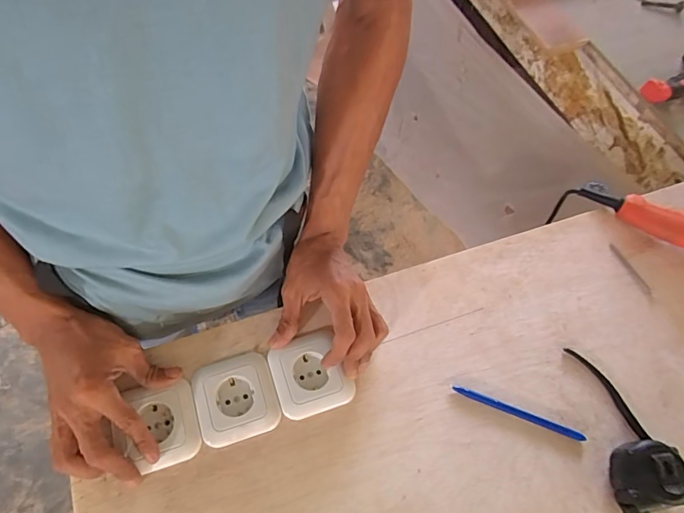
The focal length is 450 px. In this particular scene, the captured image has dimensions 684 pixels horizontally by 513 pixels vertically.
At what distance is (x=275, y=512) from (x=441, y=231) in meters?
1.171

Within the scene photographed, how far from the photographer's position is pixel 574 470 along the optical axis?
45.9 cm

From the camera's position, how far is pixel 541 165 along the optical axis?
3.343ft

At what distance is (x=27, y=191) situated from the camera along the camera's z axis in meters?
0.291

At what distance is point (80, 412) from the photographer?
36.9 centimetres

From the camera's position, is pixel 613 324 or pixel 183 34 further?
pixel 613 324

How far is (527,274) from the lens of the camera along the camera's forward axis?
56.0cm

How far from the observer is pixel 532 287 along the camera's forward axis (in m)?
0.553

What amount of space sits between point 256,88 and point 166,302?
238 mm

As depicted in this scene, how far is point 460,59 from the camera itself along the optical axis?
3.728 ft

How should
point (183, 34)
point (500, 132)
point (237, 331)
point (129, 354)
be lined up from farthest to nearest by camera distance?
point (500, 132)
point (237, 331)
point (129, 354)
point (183, 34)

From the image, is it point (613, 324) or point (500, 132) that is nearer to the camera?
point (613, 324)

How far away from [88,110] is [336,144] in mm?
256

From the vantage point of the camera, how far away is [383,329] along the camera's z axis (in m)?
0.458

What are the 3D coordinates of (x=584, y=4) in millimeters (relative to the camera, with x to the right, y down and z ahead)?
(455, -476, 883)

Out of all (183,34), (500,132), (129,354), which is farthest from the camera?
(500,132)

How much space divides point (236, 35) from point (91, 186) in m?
0.140

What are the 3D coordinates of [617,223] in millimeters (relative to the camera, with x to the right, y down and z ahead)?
(350, -42, 603)

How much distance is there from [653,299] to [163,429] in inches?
22.43

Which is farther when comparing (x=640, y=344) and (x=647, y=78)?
(x=647, y=78)

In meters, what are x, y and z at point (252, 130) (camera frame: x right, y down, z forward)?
(-0.066, -0.092, 0.320)

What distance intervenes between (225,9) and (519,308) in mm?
449

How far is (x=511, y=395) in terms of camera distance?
1.583 feet
